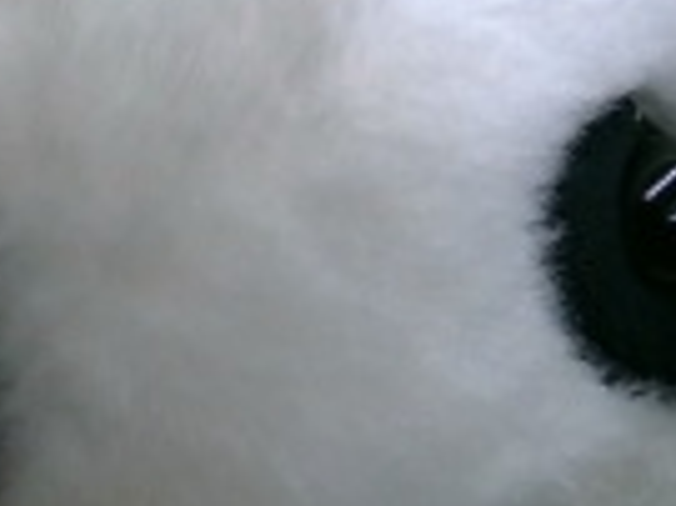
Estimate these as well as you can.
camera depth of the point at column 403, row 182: 3 in
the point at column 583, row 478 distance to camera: 3 in
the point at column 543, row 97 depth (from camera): 3 in
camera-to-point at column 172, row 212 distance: 4 in
